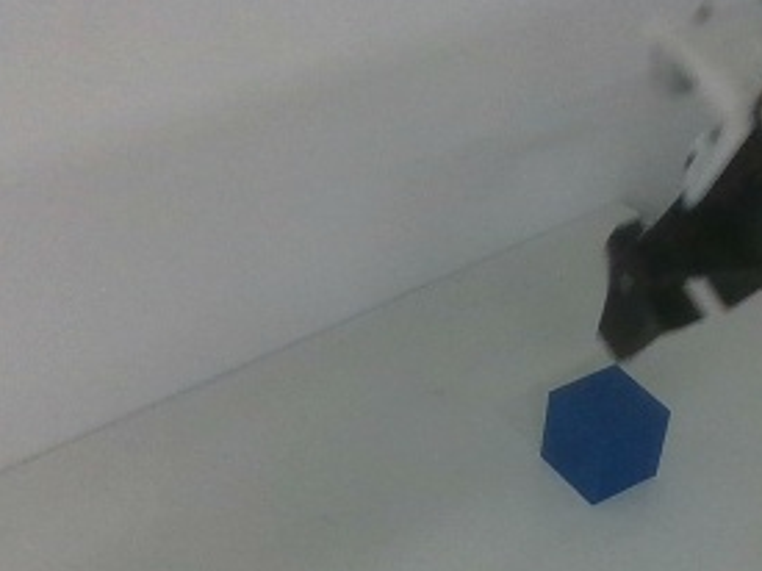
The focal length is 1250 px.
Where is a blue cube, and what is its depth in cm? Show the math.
Pixel: (602, 414)
Edge pixels: (556, 391), (652, 476)
Size in the image = √((652 - 556)² + (476 - 391)²) = 128 px
Actual size ≈ 7.7 cm
Depth = focal length × actual size / size in the image = 1250 × 7.7 / 128 = 75.2 cm
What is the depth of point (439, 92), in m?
0.794
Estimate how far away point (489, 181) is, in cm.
87.5
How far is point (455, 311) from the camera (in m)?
0.872
